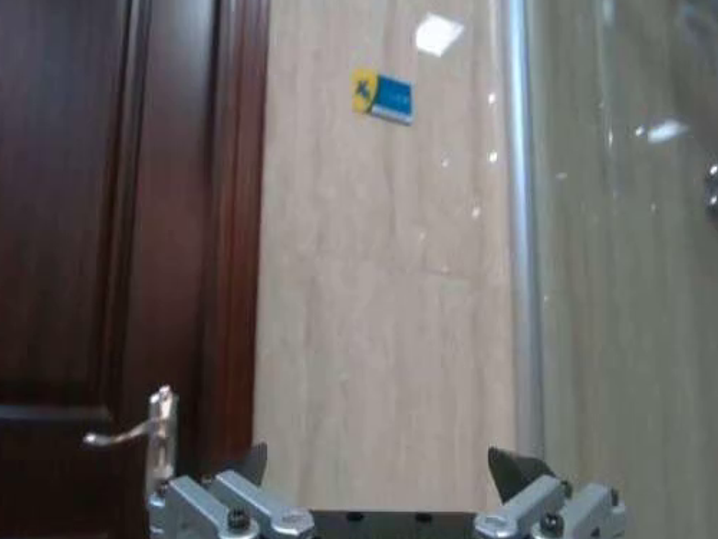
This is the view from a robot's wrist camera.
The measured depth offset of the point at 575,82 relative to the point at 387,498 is 13.2 in.
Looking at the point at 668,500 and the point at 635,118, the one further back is the point at 635,118.
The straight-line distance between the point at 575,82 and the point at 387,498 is 31.4 in.
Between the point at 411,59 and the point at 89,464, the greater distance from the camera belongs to the point at 411,59.
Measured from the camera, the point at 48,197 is 27.3 in away.
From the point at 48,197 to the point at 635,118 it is 47.9 in.
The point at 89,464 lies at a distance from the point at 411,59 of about 28.8 in.
